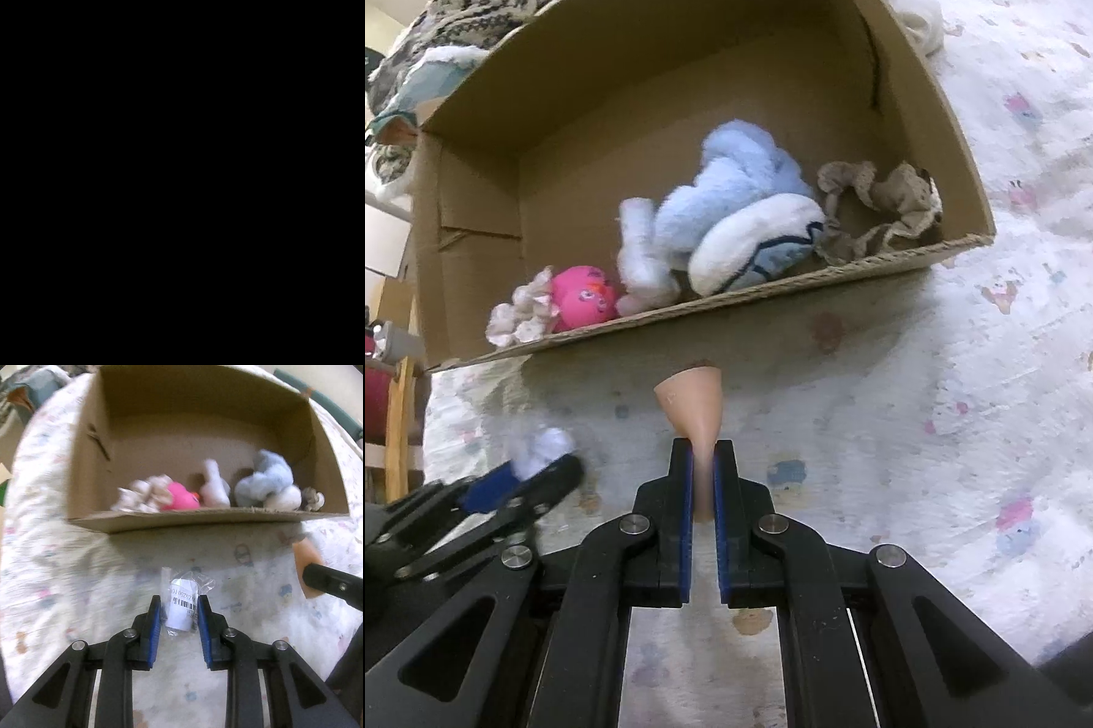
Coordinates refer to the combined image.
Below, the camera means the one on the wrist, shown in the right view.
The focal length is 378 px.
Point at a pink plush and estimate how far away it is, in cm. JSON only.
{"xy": [583, 296], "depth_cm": 20.1}
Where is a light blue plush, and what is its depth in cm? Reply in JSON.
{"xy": [735, 189], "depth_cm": 13.6}
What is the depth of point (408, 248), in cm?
200.4
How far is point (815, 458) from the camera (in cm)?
15.7
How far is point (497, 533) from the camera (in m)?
0.115
